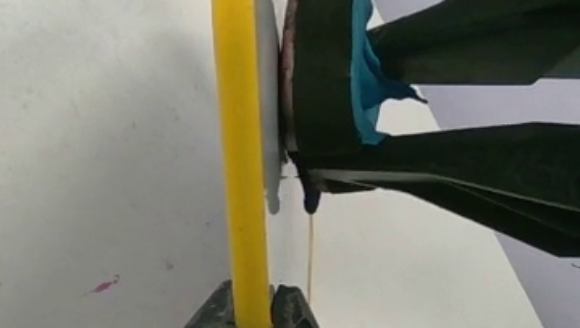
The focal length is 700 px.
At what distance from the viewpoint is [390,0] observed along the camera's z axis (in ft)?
2.646

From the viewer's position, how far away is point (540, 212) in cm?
17.2

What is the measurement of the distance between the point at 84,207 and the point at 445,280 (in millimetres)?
356

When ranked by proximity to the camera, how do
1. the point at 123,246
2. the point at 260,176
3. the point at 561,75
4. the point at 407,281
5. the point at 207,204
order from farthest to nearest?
1. the point at 407,281
2. the point at 207,204
3. the point at 123,246
4. the point at 561,75
5. the point at 260,176

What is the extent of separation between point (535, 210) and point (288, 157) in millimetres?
63

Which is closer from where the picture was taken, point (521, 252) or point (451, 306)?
point (451, 306)

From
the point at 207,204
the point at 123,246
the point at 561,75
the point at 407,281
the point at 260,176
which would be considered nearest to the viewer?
the point at 260,176

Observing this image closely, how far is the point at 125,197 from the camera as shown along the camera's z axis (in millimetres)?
329

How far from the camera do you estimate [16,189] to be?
0.282 meters

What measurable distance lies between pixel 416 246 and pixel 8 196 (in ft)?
1.181

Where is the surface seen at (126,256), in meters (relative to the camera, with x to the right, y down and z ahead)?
(-0.074, 0.042, 0.313)

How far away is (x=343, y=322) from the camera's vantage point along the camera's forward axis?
0.425 metres

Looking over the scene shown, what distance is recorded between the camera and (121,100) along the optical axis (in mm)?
363

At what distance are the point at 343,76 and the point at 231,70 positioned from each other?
0.177 feet

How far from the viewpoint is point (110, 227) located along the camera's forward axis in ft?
1.026

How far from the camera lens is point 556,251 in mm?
187

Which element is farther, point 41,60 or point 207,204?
point 207,204

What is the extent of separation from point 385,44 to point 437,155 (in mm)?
32

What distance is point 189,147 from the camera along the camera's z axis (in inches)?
15.29

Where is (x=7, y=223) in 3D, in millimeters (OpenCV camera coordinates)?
(-111, 24, 271)

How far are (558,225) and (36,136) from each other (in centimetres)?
22.3

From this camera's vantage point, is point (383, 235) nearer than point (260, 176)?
No

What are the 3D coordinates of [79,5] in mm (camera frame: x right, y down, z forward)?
(-111, -83, 375)
